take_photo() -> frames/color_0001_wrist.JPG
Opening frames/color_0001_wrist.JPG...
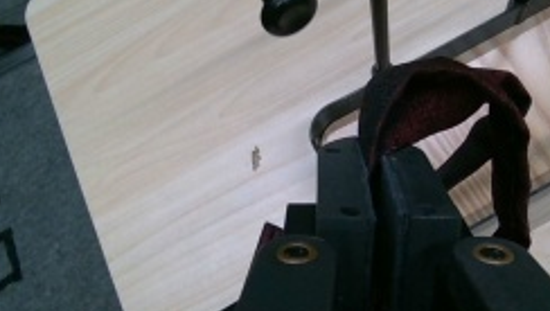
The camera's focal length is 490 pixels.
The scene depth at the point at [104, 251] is 0.32 metres.
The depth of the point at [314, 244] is 0.08 metres.
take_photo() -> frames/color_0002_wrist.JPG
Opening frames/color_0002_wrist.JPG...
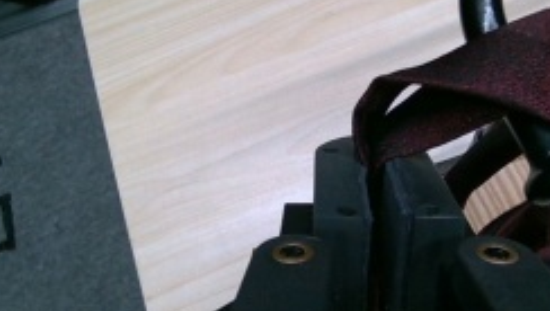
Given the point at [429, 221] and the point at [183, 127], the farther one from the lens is the point at [183, 127].
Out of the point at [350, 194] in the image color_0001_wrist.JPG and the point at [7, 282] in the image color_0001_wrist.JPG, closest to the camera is the point at [350, 194] in the image color_0001_wrist.JPG.
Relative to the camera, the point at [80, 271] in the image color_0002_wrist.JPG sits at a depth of 0.97 metres.
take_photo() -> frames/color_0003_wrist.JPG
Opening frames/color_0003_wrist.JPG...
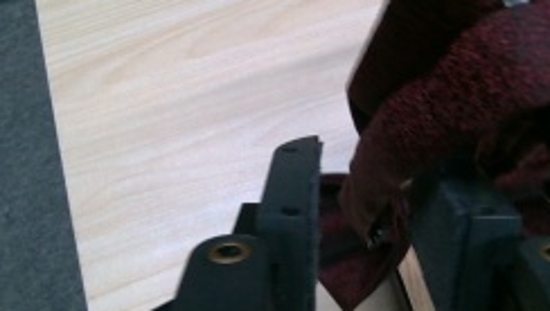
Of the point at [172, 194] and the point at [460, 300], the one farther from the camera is the point at [172, 194].
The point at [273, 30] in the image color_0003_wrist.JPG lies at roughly 0.30 metres from the camera.
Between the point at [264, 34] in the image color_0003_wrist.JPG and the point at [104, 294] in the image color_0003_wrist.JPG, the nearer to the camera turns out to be the point at [104, 294] in the image color_0003_wrist.JPG.
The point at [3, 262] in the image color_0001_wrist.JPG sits 1.08 metres from the camera.
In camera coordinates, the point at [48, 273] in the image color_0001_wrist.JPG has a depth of 1.04 metres.
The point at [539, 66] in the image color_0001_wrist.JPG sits 0.27 metres from the camera.
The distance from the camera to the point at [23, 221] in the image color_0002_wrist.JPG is 1.04 metres.
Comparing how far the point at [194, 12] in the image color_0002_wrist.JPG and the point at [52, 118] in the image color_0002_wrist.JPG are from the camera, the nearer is the point at [194, 12] in the image color_0002_wrist.JPG.
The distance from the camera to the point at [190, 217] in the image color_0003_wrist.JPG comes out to 0.26 metres.
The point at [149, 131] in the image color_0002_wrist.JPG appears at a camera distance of 0.32 metres.
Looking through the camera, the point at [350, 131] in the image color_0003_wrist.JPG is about 0.27 metres away.
